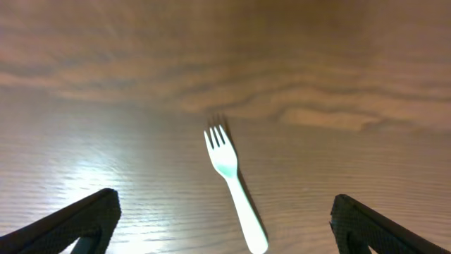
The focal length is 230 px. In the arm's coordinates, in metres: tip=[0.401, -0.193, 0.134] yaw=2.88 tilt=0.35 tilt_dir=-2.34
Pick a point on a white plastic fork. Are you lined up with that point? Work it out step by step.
White plastic fork: pixel (221, 152)
Spot straight below the gripper: (199, 142)
Error right in the picture ≈ 0.022 m
Error up in the picture ≈ -0.011 m
Picture right, in the arm's axes = (cos(yaw), sin(yaw)) = (cos(2.88), sin(2.88)) = (-0.966, 0.259)
Picture up, in the arm's axes = (-sin(yaw), cos(yaw)) = (-0.259, -0.966)
Move = error right × picture right + error up × picture up = 0.022 × (-0.966, 0.259) + (-0.011) × (-0.259, -0.966) = (-0.018, 0.016) m
New position = tip + move = (0.401, -0.193) + (-0.018, 0.016) = (0.383, -0.177) m
Distance to move = √((-0.018)² + 0.016²) = 0.024 m
Lined up (within 0.02 m)? 0.024 ≥ 0.02, so no
